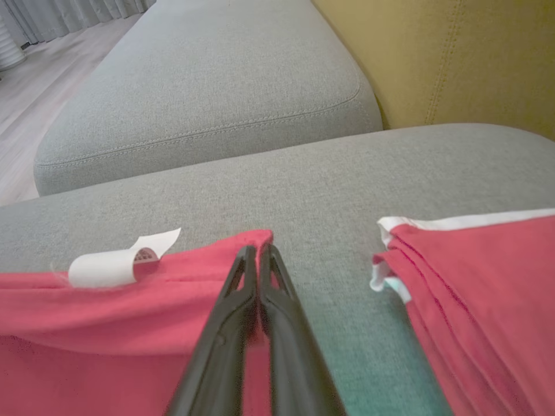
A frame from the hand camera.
the point at (184, 58) depth	50.0 cm.
the point at (301, 181) depth	23.2 cm.
the point at (140, 36) depth	66.7 cm.
the point at (118, 188) depth	27.4 cm.
